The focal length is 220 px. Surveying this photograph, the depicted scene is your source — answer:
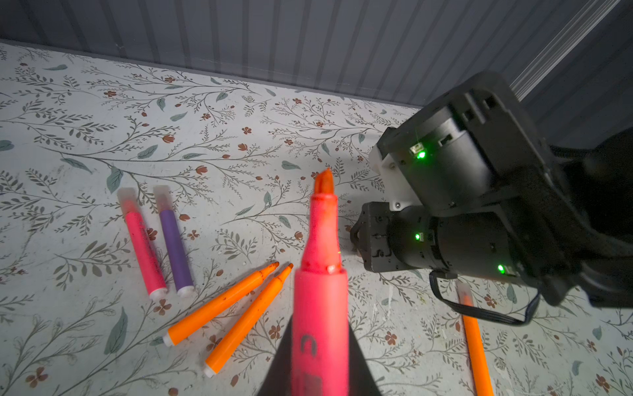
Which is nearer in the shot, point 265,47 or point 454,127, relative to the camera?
point 454,127

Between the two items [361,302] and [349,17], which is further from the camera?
[349,17]

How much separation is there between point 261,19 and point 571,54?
760 mm

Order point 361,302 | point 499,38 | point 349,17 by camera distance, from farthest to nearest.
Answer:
point 499,38 > point 349,17 > point 361,302

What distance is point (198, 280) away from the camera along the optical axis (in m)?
0.241

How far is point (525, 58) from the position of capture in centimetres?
59.7

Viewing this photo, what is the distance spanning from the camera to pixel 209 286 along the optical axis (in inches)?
9.46

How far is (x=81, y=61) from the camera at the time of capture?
0.376 m

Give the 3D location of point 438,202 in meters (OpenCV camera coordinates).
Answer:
(0.079, 0.003, 0.144)

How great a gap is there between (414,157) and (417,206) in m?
0.088

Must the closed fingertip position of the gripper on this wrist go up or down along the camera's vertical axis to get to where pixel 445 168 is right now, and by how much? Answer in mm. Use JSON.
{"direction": "up", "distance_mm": 67}

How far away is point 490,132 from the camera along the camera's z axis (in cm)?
11.7

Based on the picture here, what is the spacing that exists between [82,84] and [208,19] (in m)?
0.230

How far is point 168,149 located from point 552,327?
2.023 feet

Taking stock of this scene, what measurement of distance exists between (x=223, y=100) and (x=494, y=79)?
0.416m

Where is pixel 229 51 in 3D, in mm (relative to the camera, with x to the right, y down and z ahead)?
(-183, -284, 464)

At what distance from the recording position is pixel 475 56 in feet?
1.868

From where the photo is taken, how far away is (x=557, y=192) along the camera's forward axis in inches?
4.26

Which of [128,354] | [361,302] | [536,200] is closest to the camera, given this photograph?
[536,200]

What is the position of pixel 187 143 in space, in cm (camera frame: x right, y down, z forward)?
(-19.8, -7.8, 33.9)

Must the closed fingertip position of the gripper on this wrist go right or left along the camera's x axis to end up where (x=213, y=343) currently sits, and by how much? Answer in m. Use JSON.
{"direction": "left", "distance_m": 0.100}

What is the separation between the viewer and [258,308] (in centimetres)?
22.9

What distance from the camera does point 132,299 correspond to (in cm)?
21.7

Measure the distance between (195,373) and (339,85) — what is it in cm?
57.7

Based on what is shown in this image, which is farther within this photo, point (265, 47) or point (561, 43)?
point (561, 43)

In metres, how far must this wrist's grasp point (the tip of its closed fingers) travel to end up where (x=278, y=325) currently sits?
0.168

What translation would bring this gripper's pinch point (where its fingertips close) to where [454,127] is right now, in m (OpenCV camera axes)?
(0.076, -0.087, 0.028)
